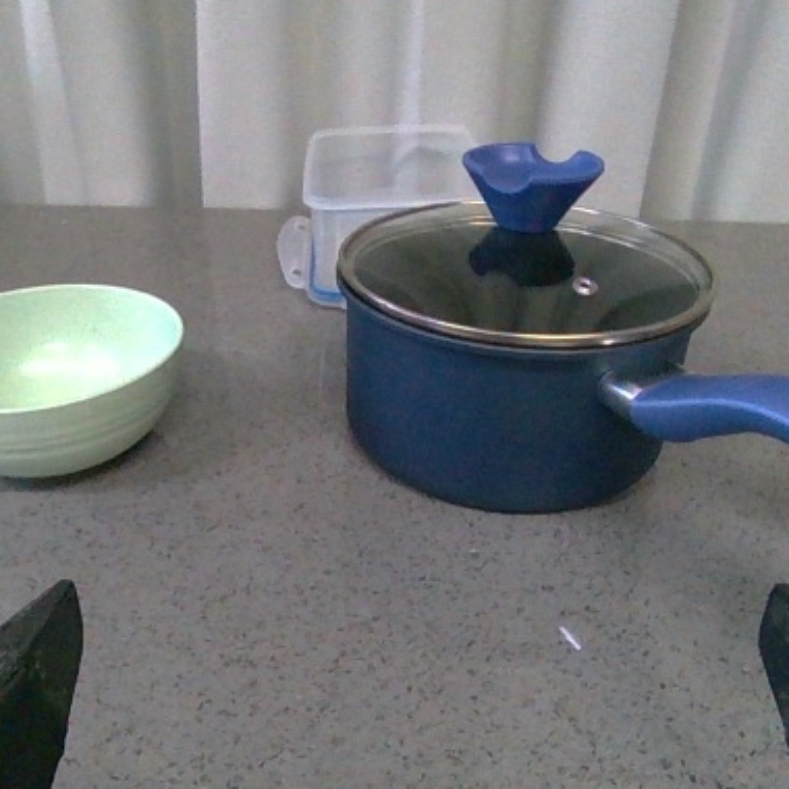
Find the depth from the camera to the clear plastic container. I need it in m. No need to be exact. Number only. 0.73
